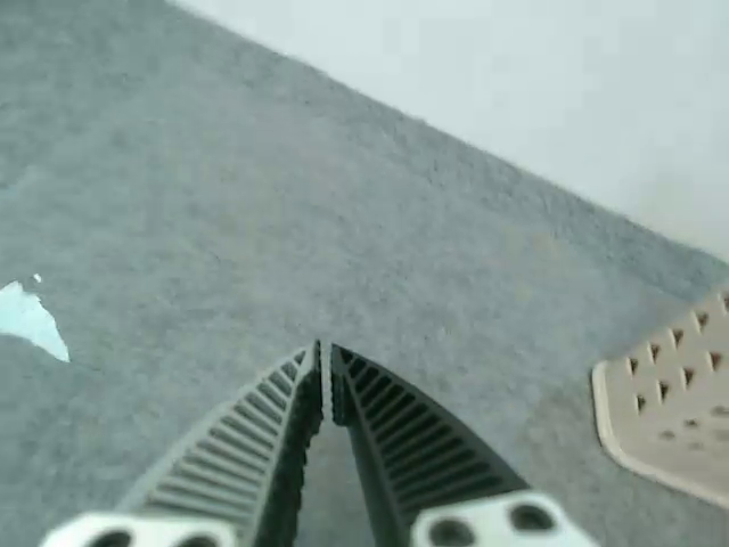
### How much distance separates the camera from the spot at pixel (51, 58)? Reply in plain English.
The estimated depth of the spot at pixel (51, 58) from the camera is 13.1in.

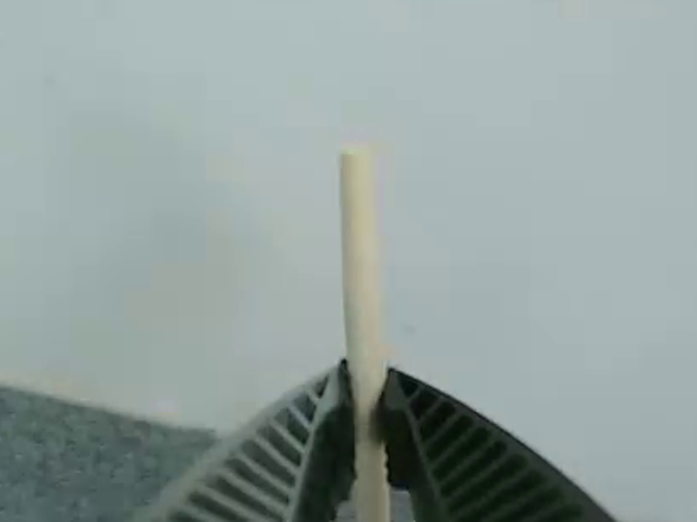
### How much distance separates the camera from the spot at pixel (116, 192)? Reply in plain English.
The estimated depth of the spot at pixel (116, 192) from the camera is 14.9in.

